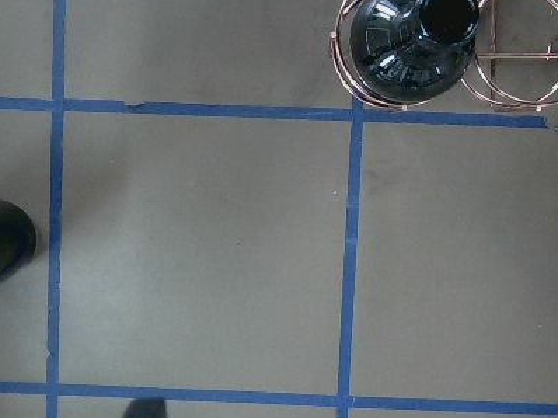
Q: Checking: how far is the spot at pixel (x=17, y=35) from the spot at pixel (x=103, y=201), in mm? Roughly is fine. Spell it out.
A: one hundred fifty-one millimetres
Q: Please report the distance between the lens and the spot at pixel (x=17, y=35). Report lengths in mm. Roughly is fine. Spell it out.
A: five hundred thirty-three millimetres
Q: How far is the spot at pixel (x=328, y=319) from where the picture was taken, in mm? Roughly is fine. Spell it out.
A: five hundred forty-seven millimetres
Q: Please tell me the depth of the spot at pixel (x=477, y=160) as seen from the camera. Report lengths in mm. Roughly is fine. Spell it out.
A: five hundred twenty millimetres
